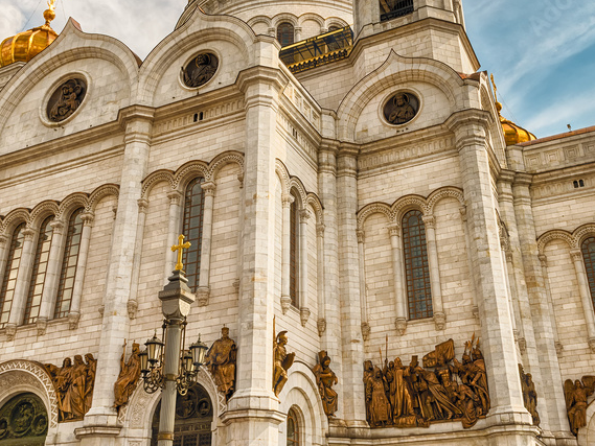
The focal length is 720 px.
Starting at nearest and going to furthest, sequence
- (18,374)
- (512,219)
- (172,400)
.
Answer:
1. (172,400)
2. (18,374)
3. (512,219)

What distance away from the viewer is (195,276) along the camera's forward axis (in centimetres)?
1771

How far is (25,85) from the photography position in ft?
77.3

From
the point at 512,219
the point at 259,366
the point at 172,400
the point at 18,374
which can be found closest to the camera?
the point at 172,400

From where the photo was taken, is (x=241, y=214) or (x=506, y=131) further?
(x=506, y=131)

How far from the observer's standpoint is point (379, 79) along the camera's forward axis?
22.1m

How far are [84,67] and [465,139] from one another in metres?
12.2

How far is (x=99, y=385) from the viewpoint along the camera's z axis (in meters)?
16.8

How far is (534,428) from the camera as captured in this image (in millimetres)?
16543

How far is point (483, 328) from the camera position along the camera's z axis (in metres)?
17.8

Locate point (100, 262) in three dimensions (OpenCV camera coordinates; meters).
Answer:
(-5.17, 1.03, 19.05)

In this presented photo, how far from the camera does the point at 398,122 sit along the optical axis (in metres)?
21.6

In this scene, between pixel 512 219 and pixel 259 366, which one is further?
pixel 512 219

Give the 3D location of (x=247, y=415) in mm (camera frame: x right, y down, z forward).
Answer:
(-1003, 3835, 14668)

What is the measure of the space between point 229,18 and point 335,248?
719 cm

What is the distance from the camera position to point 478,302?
59.8 ft

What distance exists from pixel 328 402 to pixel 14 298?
912 cm

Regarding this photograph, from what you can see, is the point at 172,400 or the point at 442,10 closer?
the point at 172,400

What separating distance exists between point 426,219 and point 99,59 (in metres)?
11.4

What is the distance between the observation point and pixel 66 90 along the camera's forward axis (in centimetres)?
2279

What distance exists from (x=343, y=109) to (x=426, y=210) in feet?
14.5

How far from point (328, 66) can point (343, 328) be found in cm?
977

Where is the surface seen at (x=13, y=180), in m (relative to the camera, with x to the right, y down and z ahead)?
(-8.74, -1.33, 22.09)
